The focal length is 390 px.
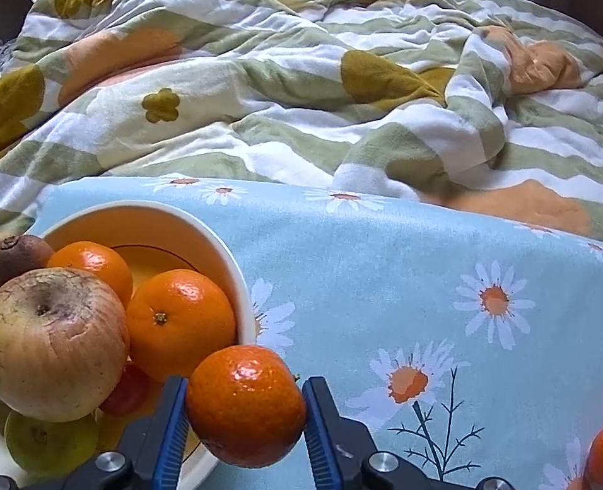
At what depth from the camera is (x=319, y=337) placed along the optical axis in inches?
8.39

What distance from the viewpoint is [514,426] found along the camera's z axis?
0.174m

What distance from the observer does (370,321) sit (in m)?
0.215

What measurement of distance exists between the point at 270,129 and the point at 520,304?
43.2 centimetres

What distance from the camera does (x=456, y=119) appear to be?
440 millimetres

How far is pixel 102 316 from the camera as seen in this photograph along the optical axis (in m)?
0.139

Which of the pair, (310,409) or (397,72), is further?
(397,72)

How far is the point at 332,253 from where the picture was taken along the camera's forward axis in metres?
0.240

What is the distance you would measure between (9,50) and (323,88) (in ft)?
3.408

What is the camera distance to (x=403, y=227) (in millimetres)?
246

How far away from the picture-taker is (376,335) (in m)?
0.211

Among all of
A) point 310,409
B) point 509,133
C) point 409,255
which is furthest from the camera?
point 509,133

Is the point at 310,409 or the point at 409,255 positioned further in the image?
the point at 409,255

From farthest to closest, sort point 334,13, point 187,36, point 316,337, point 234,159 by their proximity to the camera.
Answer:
1. point 334,13
2. point 187,36
3. point 234,159
4. point 316,337

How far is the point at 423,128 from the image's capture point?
0.435 metres

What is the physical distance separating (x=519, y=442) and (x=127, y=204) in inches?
10.86

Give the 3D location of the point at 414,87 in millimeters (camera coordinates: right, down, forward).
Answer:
(179, -243, 544)

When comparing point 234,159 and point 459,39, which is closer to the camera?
point 234,159

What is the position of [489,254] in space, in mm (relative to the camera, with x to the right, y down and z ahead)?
(122, 3, 230)

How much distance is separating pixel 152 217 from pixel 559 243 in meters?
0.279

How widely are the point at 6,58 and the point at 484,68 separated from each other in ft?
4.003

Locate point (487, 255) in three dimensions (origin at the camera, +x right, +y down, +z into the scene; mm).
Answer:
(121, 3, 230)

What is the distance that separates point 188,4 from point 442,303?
73.8cm
